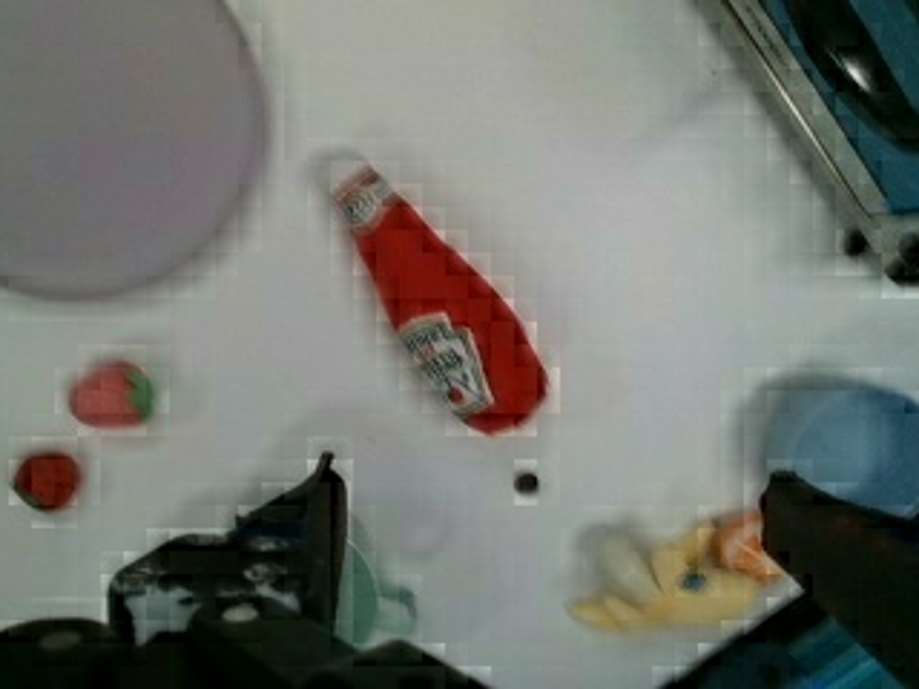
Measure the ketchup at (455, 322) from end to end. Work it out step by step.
Physical span ≈ 17.1 cm
Edge pixels: (356, 174), (522, 423)
Span in pixels = √((522 − 356)² + (423 − 174)²) = 299 px
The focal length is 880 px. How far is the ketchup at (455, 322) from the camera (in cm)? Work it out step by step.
Distance = focal length × physical span / span in pixels = 880 × 17.1 / 299 = 50.3 cm
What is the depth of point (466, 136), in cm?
52.8
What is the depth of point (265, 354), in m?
0.53
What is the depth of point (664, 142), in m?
0.53
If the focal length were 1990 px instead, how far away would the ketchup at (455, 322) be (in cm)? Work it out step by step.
Distance = focal length × physical span / span in pixels = 1990 × 17.1 / 299 = 113.8 cm
